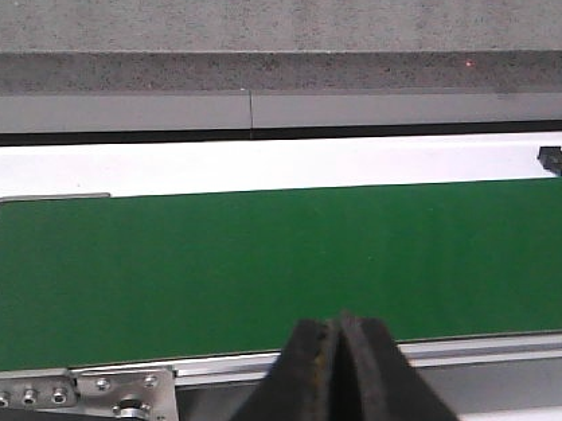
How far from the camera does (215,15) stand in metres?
0.670

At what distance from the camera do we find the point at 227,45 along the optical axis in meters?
0.614

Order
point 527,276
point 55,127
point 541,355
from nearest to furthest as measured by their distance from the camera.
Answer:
point 541,355
point 527,276
point 55,127

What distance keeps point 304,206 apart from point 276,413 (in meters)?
0.389

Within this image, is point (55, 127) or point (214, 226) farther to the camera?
point (55, 127)

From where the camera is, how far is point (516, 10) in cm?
68.1

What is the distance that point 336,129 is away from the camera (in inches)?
26.39

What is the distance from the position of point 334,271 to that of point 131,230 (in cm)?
14.0

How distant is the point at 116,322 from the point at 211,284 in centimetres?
5.9

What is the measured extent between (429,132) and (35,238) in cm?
39.7

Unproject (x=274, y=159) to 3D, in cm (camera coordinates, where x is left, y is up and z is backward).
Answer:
(0.6, 4.9, -63.5)

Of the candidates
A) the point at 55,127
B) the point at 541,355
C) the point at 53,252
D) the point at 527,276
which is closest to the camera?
the point at 541,355

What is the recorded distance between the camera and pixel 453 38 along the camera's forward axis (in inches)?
24.53

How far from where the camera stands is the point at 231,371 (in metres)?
0.373

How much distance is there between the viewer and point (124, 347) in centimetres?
37.3

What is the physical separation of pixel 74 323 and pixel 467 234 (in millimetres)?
253

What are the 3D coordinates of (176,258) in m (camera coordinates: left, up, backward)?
(0.066, -0.031, -0.429)

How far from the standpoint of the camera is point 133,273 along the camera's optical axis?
1.378 feet

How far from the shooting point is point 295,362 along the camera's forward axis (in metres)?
0.098

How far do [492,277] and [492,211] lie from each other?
0.221 feet

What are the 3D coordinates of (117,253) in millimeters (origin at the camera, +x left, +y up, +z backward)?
(104, -28, -435)

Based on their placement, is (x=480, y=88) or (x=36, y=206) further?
(x=480, y=88)
